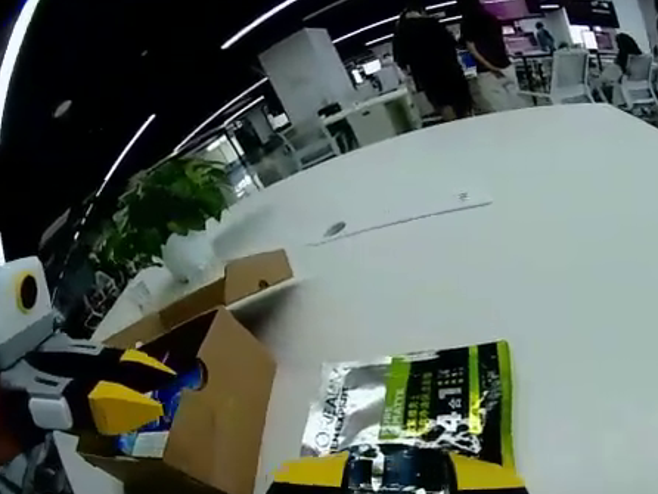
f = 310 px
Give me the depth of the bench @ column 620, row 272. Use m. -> around 0.18 meters
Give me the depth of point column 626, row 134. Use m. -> around 0.38 meters
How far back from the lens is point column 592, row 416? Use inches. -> around 5 inches
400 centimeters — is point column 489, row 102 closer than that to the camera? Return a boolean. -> true
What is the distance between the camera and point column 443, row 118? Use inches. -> around 105 inches
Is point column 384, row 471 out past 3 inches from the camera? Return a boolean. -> true
